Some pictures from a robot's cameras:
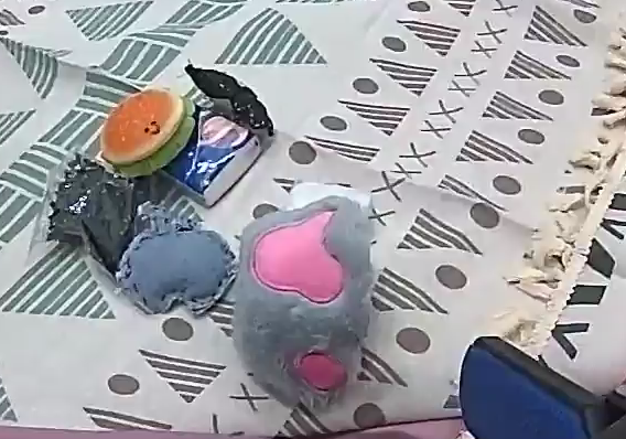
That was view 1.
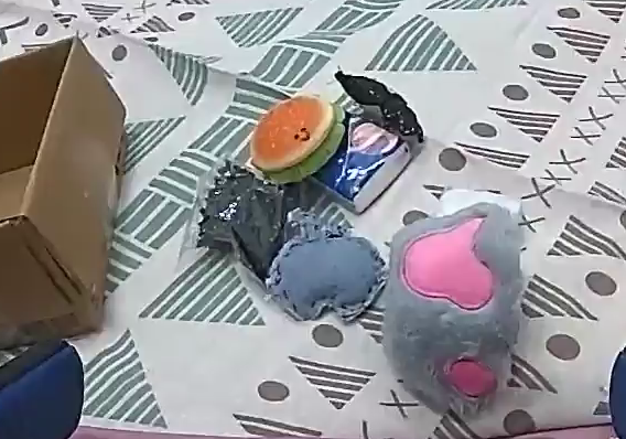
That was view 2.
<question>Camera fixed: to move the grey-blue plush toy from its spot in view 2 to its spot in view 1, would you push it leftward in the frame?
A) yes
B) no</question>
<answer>A</answer>
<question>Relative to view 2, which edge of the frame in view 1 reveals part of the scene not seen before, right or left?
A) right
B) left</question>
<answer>A</answer>
